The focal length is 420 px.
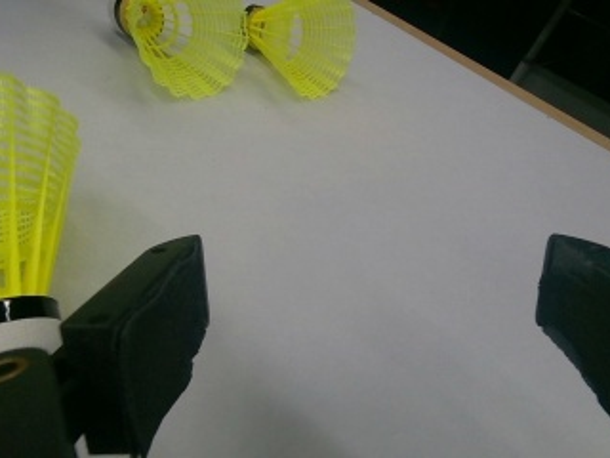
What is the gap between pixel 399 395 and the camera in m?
0.140

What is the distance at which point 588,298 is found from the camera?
75 mm

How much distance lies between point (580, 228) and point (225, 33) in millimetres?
243

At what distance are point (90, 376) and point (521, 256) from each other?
0.676ft

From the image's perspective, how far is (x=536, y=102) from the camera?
1.413ft

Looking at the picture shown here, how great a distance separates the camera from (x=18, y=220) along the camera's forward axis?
0.111 m

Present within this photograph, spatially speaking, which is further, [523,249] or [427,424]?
[523,249]

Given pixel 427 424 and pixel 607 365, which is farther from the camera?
pixel 427 424

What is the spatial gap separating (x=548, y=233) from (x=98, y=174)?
0.234 metres

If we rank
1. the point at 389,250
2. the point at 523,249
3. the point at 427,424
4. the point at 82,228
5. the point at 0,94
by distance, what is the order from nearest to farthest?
1. the point at 0,94
2. the point at 427,424
3. the point at 82,228
4. the point at 389,250
5. the point at 523,249

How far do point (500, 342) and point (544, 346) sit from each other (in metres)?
0.022

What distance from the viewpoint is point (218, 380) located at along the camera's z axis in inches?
5.15

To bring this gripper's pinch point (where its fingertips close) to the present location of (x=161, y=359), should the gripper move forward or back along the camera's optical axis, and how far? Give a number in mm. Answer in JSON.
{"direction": "back", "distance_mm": 38}

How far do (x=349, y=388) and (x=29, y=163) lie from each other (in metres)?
0.116

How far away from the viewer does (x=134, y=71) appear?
234 millimetres

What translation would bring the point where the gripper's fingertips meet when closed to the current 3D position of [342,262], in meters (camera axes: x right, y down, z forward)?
(-0.001, 0.008, 0.064)

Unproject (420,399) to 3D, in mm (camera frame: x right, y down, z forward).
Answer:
(40, 59, 141)

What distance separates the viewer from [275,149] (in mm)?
218

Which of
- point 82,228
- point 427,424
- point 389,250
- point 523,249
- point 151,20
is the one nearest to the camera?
point 427,424

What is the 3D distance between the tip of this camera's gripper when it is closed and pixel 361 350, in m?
0.053

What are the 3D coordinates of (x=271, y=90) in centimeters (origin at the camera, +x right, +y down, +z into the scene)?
(-2.0, -8.6, 25.9)

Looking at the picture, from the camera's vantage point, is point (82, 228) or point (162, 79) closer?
point (82, 228)

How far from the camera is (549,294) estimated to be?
0.088 metres

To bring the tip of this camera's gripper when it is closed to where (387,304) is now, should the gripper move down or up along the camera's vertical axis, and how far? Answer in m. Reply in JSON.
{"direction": "down", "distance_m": 0.024}

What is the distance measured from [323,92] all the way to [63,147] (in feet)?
0.575

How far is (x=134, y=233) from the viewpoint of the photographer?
161mm

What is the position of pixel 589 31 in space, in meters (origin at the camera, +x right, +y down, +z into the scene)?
(0.950, -0.659, 1.301)
